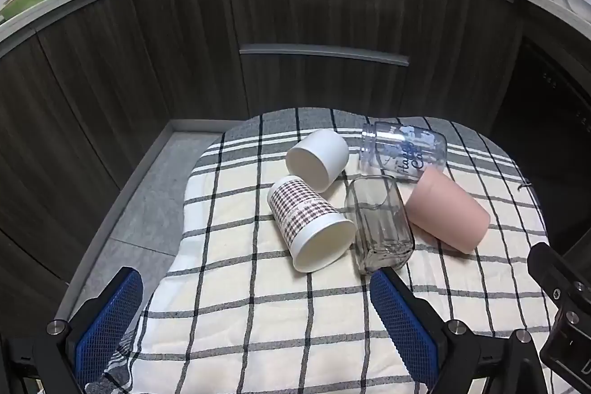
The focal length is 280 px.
[request] Which of the pink cup @ [439, 207] or the white cup @ [320, 156] would come nearer the other if slid rightward in the camera's view?
A. the pink cup
B. the white cup
[reply] B. the white cup
[request] If the picture were mirrored vertically, on which side of the pink cup @ [439, 207] would the patterned paper cup @ [317, 234] show up, left or right?
A. right
B. left
[reply] B. left
